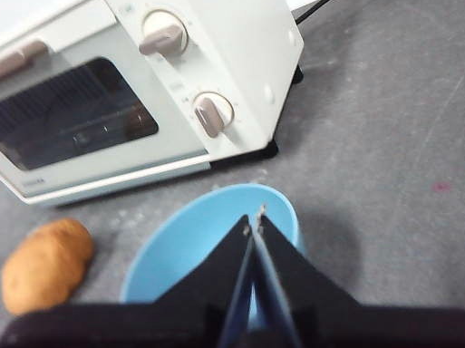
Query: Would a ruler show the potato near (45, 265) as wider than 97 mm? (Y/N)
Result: N.
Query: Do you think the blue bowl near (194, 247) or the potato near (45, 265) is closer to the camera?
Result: The blue bowl.
